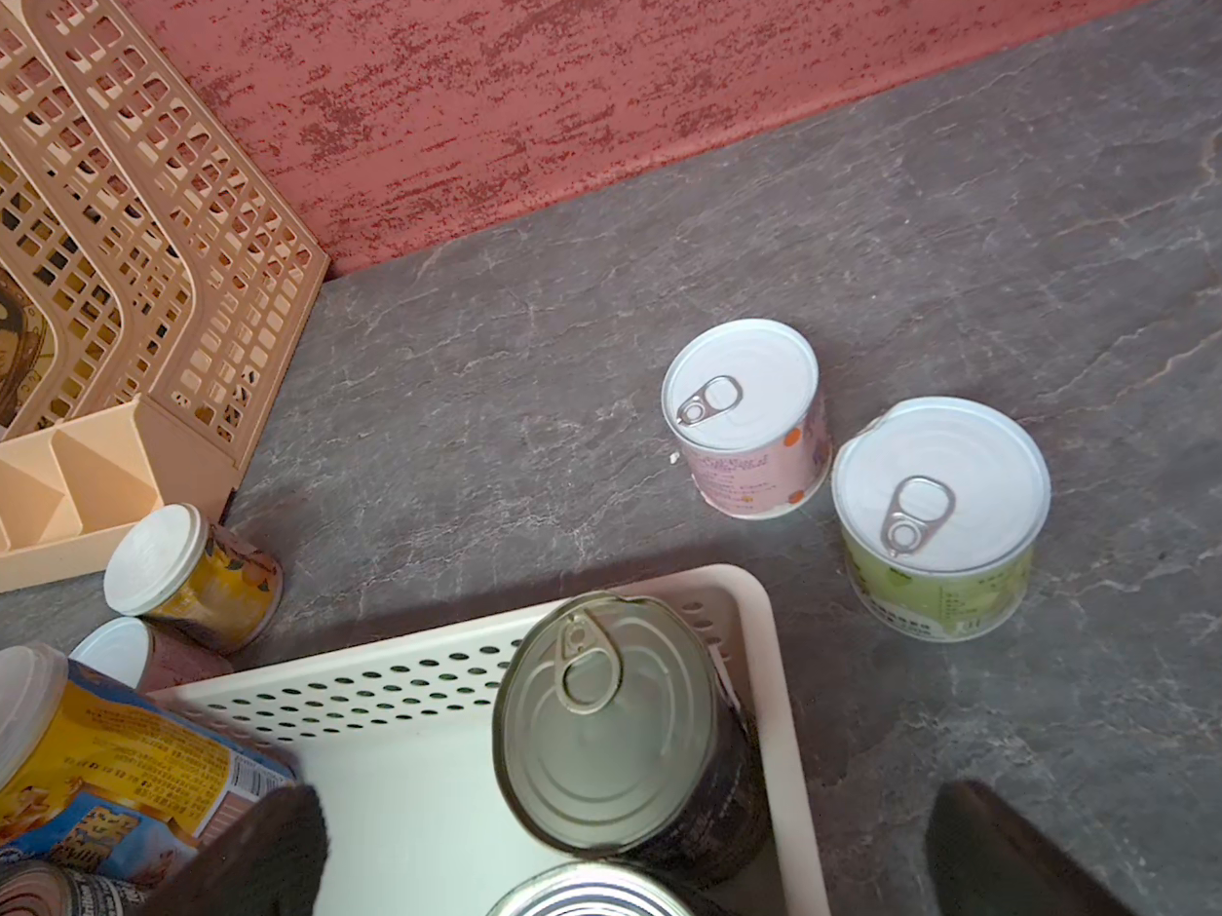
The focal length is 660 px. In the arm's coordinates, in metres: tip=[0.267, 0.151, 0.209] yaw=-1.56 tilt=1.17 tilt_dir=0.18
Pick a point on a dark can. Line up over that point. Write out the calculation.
Dark can: pixel (630, 765)
Spot straight below the gripper: (779, 912)
Gap right in the image ≈ -0.033 m
Gap up in the image ≈ 0.032 m
Image right, in the arm's axes = (cos(yaw), sin(yaw)) = (cos(-1.56), sin(-1.56)) = (0.011, -1.000)
Image up, in the arm's axes = (-sin(yaw), cos(yaw)) = (1.000, 0.011)
Move = gap right × image right + gap up × image up = -0.033 × (0.011, -1.000) + 0.032 × (1.000, 0.011) = (0.032, 0.033) m
Target = tip + move = (0.267, 0.151) + (0.032, 0.033) = (0.299, 0.184) m
Distance to move = √(0.032² + 0.033²) = 0.046 m
Already lined up (within 0.02 m)? 0.046 ≥ 0.02, so no
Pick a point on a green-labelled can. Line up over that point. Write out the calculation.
Green-labelled can: pixel (941, 477)
Spot straight below the gripper: (779, 912)
Gap right in the image ≈ 0.078 m
Gap up in the image ≈ 0.132 m
Image right, in the arm's axes = (cos(yaw), sin(yaw)) = (cos(-1.56), sin(-1.56)) = (0.011, -1.000)
Image up, in the arm's axes = (-sin(yaw), cos(yaw)) = (1.000, 0.011)
Move = gap right × image right + gap up × image up = 0.078 × (0.011, -1.000) + 0.132 × (1.000, 0.011) = (0.133, -0.077) m
Target = tip + move = (0.267, 0.151) + (0.133, -0.077) = (0.400, 0.074) m
Distance to move = √(0.133² + (-0.077)²) = 0.154 m
Already lined up (within 0.02 m)? 0.154 ≥ 0.02, so no
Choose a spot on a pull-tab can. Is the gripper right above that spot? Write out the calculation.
Pull-tab can: pixel (740, 396)
Spot straight below the gripper: (779, 912)
Gap right in the image ≈ 0.007 m (as if seen from straight overhead; perspective puts the point's pixel left of the landing spot)
Gap up in the image ≈ 0.195 m
Image right, in the arm's axes = (cos(yaw), sin(yaw)) = (cos(-1.56), sin(-1.56)) = (0.011, -1.000)
Image up, in the arm's axes = (-sin(yaw), cos(yaw)) = (1.000, 0.011)
Move = gap right × image right + gap up × image up = 0.007 × (0.011, -1.000) + 0.195 × (1.000, 0.011) = (0.195, -0.005) m
Target = tip + move = (0.267, 0.151) + (0.195, -0.005) = (0.462, 0.146) m
Distance to move = √(0.195² + (-0.005)²) = 0.195 m
Lined up (within 0.02 m)? 0.195 ≥ 0.02, so no
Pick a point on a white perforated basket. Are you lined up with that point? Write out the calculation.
White perforated basket: pixel (376, 712)
Spot straight below the gripper: (779, 912)
Gap right in the image ≈ -0.193 m
Gap up in the image ≈ 0.086 m
Image right, in the arm's axes = (cos(yaw), sin(yaw)) = (cos(-1.56), sin(-1.56)) = (0.011, -1.000)
Image up, in the arm's axes = (-sin(yaw), cos(yaw)) = (1.000, 0.011)
Move = gap right × image right + gap up × image up = -0.193 × (0.011, -1.000) + 0.086 × (1.000, 0.011) = (0.084, 0.194) m
Target = tip + move = (0.267, 0.151) + (0.084, 0.194) = (0.351, 0.345) m
Distance to move = √(0.084² + 0.194²) = 0.211 m
Lined up (within 0.02 m)? 0.211 ≥ 0.02, so no
